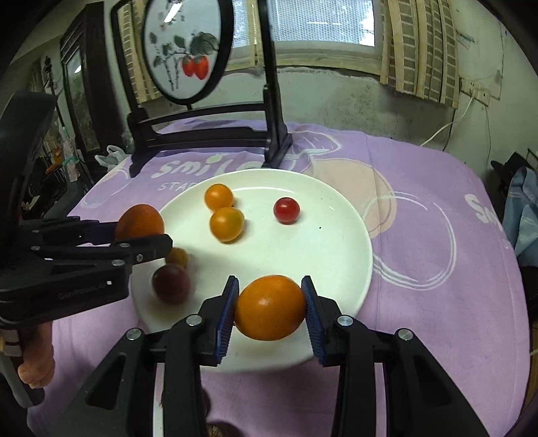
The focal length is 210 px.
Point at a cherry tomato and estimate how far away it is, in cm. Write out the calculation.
Position in the image: (286, 210)
Opposite edges: (283, 224), (289, 197)
Apparent size = √((289 - 283)² + (224 - 197)²) = 28 px
True size ≈ 3.3 cm
Distance from the camera = focal length · true size / apparent size = 210 · 3.3 / 28 = 24.8 cm
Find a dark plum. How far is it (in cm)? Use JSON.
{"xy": [170, 282], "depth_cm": 16.8}
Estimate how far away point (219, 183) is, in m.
0.288
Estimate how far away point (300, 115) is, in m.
0.867
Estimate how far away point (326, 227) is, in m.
0.238
